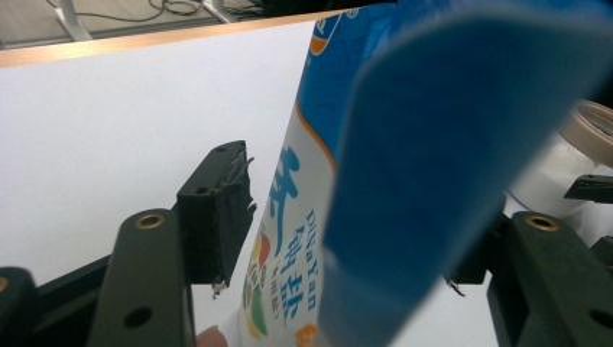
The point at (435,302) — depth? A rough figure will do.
223 millimetres
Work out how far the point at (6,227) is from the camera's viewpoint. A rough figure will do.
186 millimetres
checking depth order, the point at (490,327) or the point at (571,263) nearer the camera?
the point at (571,263)
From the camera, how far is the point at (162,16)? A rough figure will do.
1693 millimetres
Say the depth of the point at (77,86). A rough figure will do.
277 millimetres
